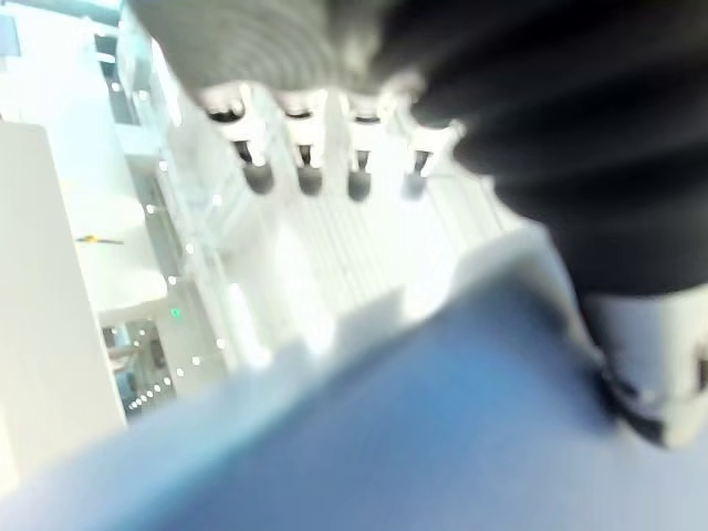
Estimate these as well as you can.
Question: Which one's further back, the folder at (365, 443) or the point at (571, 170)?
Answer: The folder at (365, 443)

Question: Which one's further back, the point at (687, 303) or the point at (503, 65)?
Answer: The point at (687, 303)

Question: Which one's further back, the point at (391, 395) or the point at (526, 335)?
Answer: The point at (526, 335)

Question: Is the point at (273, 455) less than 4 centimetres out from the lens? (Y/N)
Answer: N

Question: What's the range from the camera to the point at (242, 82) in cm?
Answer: 7.8 centimetres

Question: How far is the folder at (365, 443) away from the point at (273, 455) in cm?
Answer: 2.6 centimetres

